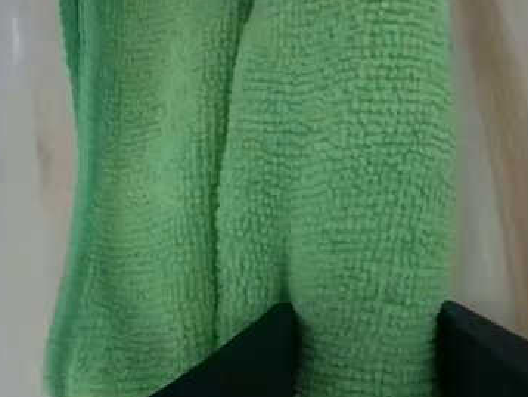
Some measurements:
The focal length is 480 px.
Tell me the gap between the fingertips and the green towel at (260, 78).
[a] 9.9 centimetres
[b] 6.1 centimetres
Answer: [b]
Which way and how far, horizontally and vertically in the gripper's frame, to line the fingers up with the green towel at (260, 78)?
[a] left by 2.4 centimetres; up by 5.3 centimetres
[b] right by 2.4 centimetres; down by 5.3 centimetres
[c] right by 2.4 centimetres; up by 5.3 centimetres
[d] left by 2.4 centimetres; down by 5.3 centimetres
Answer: [a]
